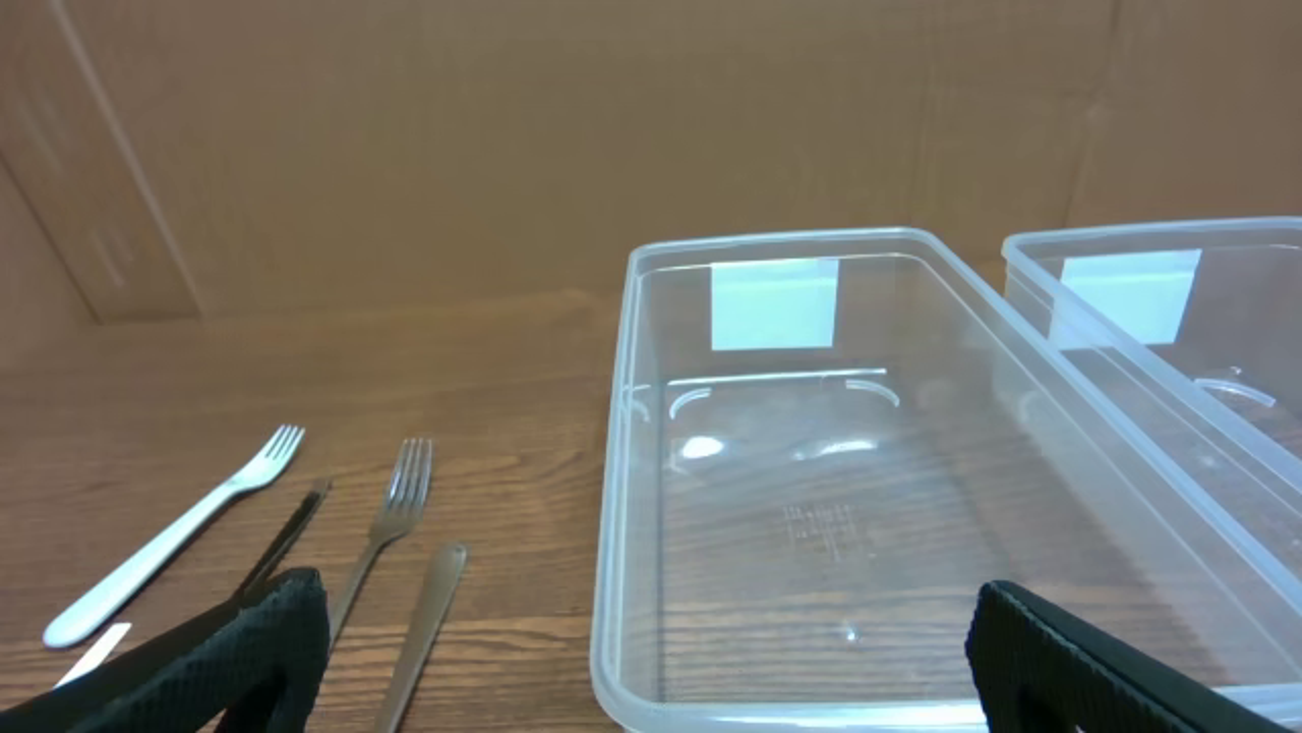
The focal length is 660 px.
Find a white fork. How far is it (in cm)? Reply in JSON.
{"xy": [125, 581], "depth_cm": 32.3}
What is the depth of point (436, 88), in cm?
52.8
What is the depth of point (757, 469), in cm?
37.6
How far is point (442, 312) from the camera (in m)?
0.598
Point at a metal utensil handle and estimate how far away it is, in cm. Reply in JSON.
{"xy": [450, 558], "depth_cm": 33.1}
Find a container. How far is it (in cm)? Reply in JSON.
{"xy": [875, 457], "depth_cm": 37.7}
